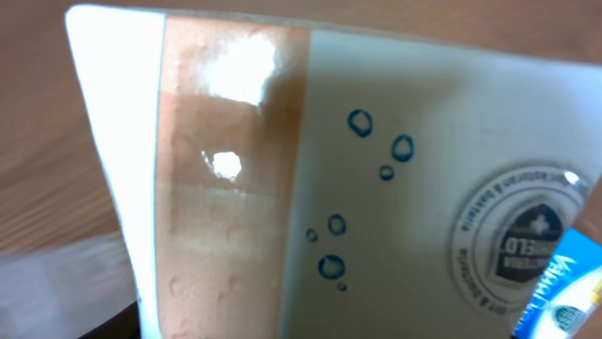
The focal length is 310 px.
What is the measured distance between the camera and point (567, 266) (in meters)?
0.232

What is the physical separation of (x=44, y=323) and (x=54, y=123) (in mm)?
186

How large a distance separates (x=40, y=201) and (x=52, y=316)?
10.8cm

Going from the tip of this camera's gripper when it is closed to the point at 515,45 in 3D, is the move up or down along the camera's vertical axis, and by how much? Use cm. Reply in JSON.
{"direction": "up", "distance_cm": 12.8}

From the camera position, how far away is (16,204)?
0.278 m

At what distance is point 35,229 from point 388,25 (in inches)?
14.05

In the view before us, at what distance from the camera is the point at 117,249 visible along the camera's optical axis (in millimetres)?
271

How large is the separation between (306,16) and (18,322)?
380mm

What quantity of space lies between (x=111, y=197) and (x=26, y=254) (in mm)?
102

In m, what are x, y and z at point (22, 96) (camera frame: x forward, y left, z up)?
(0.270, 0.247, 0.064)

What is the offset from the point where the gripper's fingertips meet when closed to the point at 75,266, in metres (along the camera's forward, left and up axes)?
(0.181, 0.203, -0.054)

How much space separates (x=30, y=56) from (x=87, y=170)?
0.368 ft

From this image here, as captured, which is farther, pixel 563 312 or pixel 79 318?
pixel 79 318

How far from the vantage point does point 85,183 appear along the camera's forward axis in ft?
0.886

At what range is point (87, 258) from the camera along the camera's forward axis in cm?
27.4

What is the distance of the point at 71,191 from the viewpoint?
0.272 m

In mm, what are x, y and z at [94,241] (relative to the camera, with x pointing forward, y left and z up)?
(273, 184, -66)

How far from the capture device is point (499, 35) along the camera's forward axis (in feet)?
0.753

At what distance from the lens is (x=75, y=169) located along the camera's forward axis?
27.0 cm

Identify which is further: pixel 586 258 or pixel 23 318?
pixel 23 318

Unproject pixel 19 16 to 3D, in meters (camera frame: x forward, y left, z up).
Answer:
(0.266, 0.244, 0.133)

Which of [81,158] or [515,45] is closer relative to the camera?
[515,45]

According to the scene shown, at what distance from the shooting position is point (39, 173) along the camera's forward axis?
274mm

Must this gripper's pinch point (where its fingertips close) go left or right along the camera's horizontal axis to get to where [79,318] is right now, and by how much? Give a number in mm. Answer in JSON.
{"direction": "left", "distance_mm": 202}

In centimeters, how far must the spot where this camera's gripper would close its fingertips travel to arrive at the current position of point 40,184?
29.5
